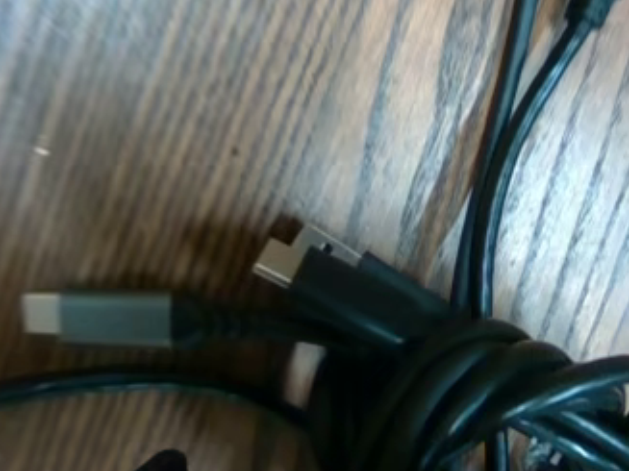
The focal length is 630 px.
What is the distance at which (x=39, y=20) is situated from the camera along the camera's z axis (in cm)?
11.0

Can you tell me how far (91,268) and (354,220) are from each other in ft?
0.169

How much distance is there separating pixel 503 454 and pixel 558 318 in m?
0.043

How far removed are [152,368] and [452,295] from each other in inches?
2.56

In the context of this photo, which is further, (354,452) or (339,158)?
(339,158)

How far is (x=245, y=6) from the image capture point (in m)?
0.116

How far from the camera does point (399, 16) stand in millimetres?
122

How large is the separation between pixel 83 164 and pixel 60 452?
58 millimetres

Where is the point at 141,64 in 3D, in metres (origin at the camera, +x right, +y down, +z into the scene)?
(-0.030, -0.030, 0.115)

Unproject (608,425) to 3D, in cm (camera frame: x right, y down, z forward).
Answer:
(5.6, 3.6, 11.3)

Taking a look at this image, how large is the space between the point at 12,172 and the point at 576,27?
0.108 metres

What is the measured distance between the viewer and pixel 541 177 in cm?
13.7

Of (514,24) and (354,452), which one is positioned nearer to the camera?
(354,452)

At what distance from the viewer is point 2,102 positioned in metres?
0.111

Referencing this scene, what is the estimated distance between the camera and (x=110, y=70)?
114 millimetres

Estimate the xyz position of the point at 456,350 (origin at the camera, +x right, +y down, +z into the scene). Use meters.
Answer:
(0.024, 0.019, 0.102)

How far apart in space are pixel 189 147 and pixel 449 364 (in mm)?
62

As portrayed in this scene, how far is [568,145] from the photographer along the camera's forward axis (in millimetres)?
137

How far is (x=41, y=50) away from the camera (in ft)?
0.364

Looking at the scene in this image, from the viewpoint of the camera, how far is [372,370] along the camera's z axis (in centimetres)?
11.0
